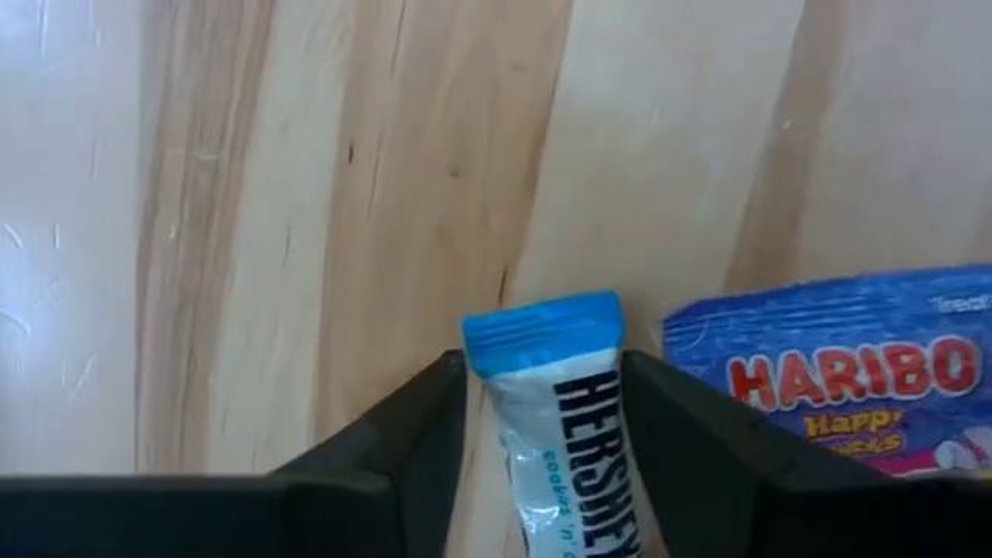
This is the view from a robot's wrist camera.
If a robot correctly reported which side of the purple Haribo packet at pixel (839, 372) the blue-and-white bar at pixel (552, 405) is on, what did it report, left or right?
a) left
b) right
a
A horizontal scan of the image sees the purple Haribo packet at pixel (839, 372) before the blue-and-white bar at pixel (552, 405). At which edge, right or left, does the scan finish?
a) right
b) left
b
